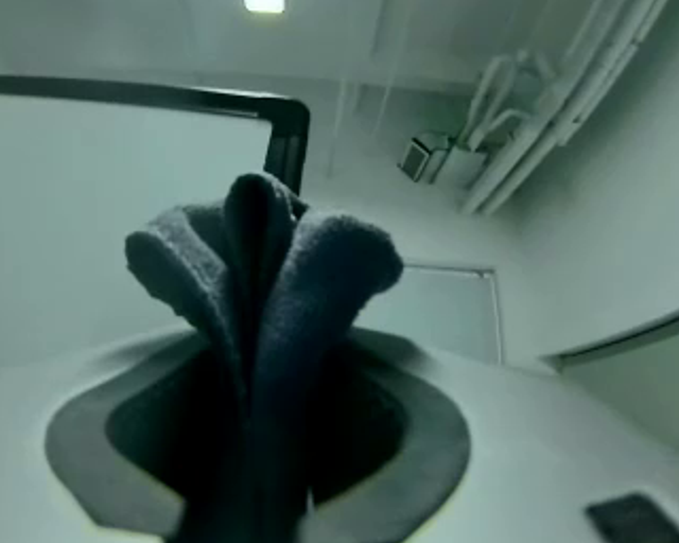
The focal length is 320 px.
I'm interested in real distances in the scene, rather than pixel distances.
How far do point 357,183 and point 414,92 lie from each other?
104.1 cm

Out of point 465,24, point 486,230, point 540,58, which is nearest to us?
point 540,58

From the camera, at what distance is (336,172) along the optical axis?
237.9 centimetres

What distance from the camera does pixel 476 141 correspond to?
2.059 metres

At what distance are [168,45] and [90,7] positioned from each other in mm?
754

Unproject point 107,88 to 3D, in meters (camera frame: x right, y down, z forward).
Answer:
(-0.151, -0.113, 0.148)

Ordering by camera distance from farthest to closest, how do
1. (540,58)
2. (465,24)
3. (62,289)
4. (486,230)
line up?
1. (486,230)
2. (465,24)
3. (540,58)
4. (62,289)

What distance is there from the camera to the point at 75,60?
5.615 feet

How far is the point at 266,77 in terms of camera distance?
7.385 ft

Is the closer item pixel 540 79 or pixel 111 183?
pixel 111 183

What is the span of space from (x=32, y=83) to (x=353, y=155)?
246.6cm

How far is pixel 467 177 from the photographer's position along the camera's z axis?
239.9cm

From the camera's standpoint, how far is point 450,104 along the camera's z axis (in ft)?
8.338

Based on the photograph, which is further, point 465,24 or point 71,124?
point 465,24

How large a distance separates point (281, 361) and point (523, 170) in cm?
226.0

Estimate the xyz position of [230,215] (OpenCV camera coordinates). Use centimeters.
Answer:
(-3.1, -1.5, 8.8)

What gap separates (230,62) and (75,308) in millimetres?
2677

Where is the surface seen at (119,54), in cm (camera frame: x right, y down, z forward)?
(-187.3, -179.3, 187.8)

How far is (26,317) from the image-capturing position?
0.379 ft

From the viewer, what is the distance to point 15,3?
0.917 metres

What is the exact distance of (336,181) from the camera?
7.739 ft

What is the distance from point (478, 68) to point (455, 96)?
1.096ft

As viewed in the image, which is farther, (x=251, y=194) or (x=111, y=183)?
(x=111, y=183)
